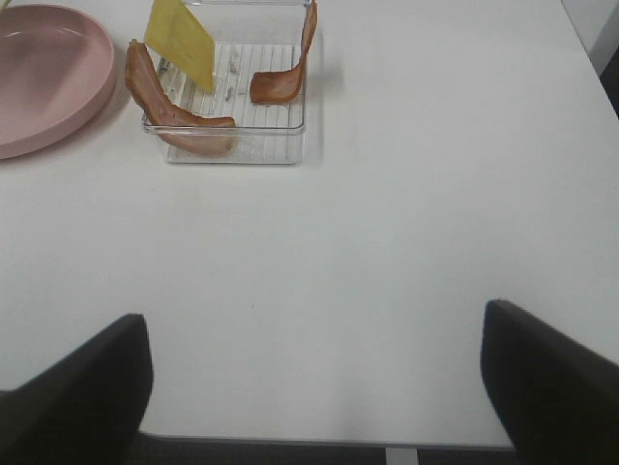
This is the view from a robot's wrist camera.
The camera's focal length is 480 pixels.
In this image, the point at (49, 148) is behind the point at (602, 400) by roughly 36.3 centimeters.
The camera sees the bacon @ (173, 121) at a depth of 40.4 centimeters.
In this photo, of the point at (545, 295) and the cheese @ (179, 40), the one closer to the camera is the point at (545, 295).
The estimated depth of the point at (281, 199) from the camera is 40.8 centimeters.
